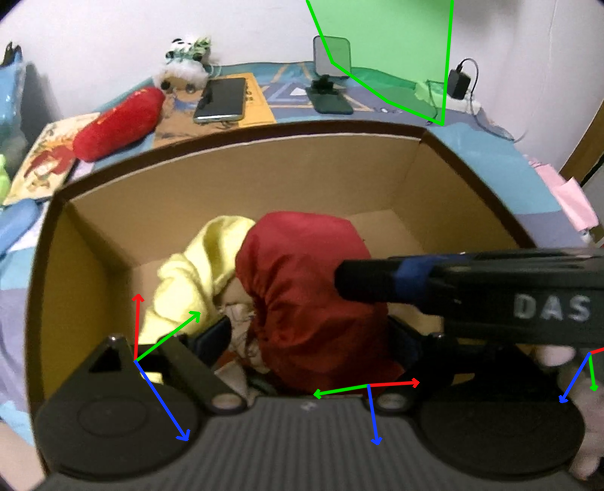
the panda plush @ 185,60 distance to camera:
0.373 m
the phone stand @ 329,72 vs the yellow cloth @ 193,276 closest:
the yellow cloth
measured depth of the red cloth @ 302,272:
0.132 m
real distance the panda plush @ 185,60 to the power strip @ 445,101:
0.553 m
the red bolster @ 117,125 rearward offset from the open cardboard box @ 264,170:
0.083 m
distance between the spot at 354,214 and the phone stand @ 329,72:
0.295 m
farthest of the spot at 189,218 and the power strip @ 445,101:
the power strip @ 445,101
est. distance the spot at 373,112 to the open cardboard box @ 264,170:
0.349 m
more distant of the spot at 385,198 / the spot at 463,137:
the spot at 463,137
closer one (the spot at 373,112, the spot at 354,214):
the spot at 354,214
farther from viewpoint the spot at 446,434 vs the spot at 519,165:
the spot at 519,165
